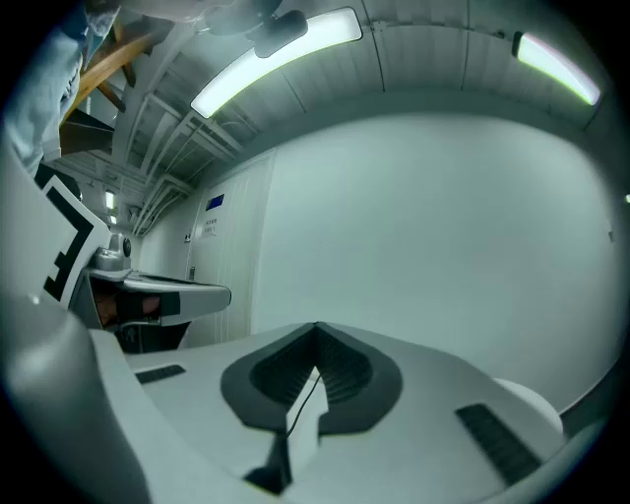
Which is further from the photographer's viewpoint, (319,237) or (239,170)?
(239,170)

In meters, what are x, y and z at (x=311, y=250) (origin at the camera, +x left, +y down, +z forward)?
(0.017, 0.012, 0.661)

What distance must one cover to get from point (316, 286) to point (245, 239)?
528mm

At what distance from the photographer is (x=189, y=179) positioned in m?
1.578

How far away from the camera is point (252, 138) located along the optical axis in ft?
3.557

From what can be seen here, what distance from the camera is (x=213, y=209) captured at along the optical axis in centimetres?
108.5

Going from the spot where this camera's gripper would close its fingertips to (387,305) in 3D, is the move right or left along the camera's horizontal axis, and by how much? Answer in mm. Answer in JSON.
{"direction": "right", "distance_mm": 275}

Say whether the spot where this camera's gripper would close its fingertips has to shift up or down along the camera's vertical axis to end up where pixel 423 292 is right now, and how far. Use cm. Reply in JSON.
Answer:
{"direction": "down", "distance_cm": 11.0}

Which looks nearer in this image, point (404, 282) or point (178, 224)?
point (404, 282)

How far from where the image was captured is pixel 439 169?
47.7cm

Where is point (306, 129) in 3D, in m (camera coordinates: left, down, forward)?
(0.057, -0.767, 0.814)

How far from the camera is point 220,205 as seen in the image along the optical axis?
103.9cm

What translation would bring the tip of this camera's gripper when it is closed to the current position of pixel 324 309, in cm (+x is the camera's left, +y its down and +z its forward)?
(-4.4, 20.5, 48.8)

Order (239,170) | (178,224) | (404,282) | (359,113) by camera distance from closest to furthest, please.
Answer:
(404,282) → (359,113) → (239,170) → (178,224)

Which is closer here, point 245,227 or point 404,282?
point 404,282

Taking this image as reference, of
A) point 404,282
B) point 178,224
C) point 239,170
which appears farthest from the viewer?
point 178,224

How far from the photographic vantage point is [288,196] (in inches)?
30.11

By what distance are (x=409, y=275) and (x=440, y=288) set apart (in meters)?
0.129

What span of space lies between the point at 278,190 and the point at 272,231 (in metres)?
0.246

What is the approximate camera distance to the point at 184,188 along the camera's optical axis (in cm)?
143.4

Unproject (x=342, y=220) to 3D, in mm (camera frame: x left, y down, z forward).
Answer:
(-114, -115, 626)

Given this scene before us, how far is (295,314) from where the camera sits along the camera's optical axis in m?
0.641

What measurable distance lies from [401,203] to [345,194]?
24.3 centimetres

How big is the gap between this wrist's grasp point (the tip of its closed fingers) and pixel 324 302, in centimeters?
52.6

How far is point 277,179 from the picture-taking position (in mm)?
824

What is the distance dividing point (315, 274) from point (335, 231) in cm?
20.1

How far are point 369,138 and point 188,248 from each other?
5.537 feet
